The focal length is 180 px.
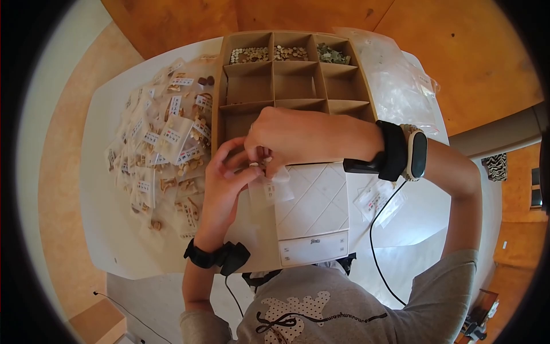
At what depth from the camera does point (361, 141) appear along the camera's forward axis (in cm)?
15.0

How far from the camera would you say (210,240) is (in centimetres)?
20.5

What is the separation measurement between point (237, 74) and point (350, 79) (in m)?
0.245

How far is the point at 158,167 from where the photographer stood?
0.793 ft

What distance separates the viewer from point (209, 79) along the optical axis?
310 millimetres

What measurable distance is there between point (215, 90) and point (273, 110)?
0.165 meters

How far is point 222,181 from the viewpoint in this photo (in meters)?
0.207

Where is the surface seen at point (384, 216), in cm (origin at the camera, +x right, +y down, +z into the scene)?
(21.5, 9.7, 33.0)

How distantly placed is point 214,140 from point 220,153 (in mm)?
39

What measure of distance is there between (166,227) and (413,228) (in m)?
0.560

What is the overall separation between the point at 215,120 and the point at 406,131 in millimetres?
265

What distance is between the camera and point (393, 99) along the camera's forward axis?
0.322 m

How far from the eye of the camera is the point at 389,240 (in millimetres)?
331

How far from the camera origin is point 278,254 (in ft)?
0.932

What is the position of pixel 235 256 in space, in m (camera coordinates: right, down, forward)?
(-0.075, 0.129, 0.237)

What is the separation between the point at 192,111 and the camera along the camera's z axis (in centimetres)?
25.9

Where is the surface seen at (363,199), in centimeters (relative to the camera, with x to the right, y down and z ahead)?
(15.8, 5.6, 32.8)

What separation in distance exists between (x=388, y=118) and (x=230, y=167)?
35.2 cm
